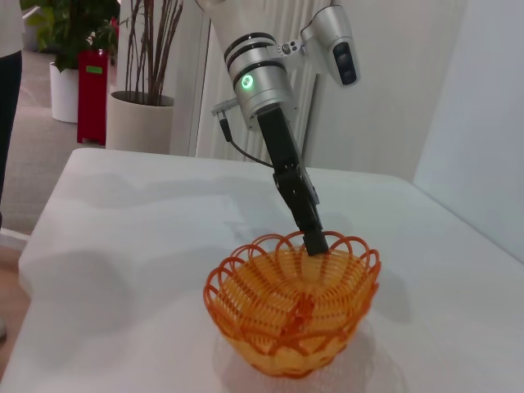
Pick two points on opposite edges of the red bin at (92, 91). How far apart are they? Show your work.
Real size: about 60.2 cm
Opposite edges: (92, 141), (93, 51)
Size in the image = sqrt((93 - 92)^2 + (141 - 51)^2) = 90 px
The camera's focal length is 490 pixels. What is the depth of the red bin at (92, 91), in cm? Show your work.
Depth = focal length * real size / size in the image = 490 * 60.2 / 90 = 327.8 cm
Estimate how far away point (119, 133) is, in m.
2.546
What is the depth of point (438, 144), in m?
0.890
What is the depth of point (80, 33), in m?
3.258
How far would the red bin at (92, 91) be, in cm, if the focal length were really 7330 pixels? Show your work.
Depth = focal length * real size / size in the image = 7330 * 60.2 / 90 = 4903.0 cm
